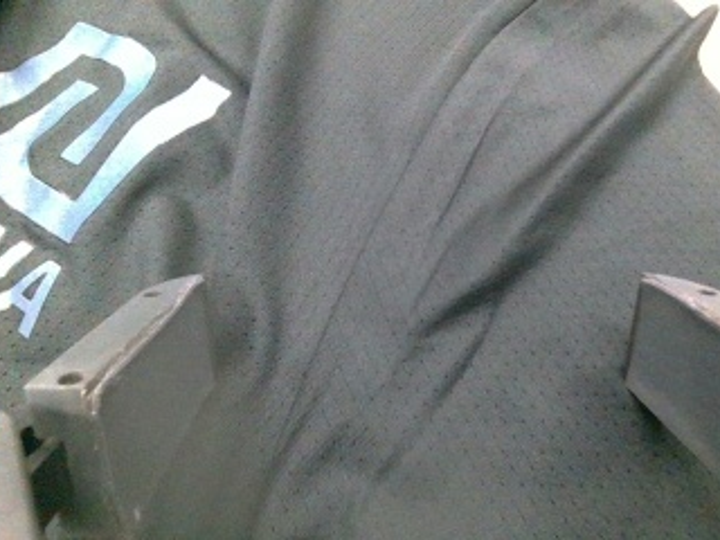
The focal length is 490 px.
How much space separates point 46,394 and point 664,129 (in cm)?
14.5

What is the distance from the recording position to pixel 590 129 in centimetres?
12.8

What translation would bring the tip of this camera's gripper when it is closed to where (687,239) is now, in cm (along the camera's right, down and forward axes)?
(6.6, -1.4, 0.1)

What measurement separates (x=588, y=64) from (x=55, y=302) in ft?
0.54

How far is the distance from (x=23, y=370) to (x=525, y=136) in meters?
0.14

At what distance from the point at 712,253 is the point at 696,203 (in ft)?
0.04

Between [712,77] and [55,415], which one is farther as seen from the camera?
[712,77]

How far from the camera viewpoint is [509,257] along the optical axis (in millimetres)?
122

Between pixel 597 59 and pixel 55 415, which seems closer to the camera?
pixel 55 415

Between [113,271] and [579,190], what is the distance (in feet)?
0.42

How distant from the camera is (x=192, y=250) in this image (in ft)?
0.46

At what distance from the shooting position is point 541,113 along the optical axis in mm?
134

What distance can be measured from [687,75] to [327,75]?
4.13 inches

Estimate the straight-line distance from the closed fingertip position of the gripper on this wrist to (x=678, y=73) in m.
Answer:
0.10

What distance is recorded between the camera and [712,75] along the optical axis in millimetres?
136

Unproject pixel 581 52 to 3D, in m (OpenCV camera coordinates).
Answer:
(0.065, -0.064, 0.140)

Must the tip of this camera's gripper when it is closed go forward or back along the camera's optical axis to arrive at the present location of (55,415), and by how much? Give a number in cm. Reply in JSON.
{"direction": "back", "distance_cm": 5.2}

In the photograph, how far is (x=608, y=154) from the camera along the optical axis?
0.408 ft

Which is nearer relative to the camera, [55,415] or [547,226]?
[55,415]

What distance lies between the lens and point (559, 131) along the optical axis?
0.13 metres

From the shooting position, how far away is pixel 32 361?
12.4cm

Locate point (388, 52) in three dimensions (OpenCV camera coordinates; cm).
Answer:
(0.9, -6.9, 15.5)

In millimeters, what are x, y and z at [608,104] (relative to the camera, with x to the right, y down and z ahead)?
(68, -45, 131)

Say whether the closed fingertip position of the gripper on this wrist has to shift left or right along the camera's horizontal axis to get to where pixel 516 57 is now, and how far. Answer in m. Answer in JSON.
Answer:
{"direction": "right", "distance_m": 0.035}

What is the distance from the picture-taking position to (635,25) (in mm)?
145
